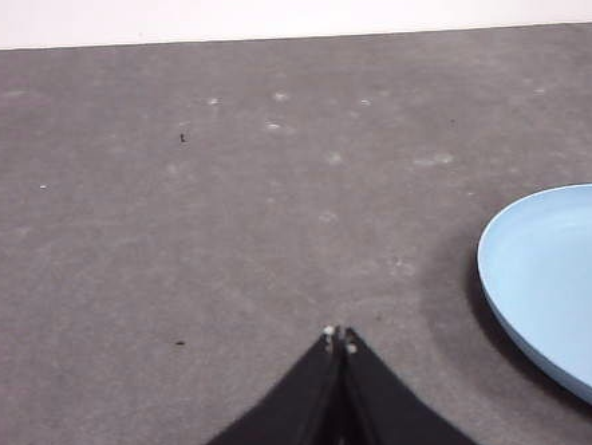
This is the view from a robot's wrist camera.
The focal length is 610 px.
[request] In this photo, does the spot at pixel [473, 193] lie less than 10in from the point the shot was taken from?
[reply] no
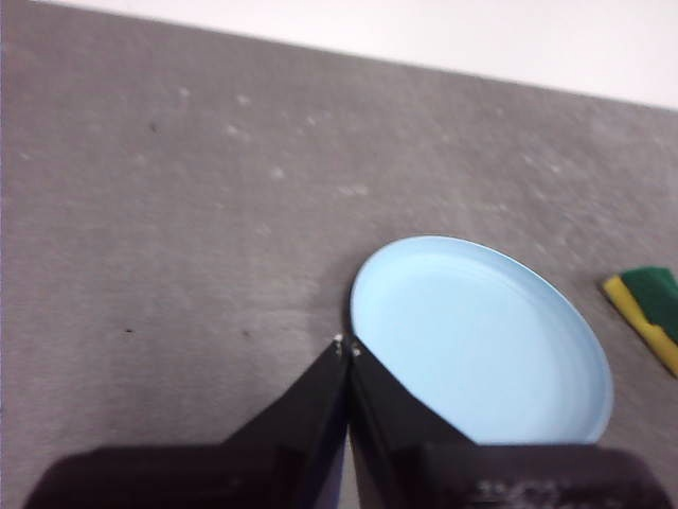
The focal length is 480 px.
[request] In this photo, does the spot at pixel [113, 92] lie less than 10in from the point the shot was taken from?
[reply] no
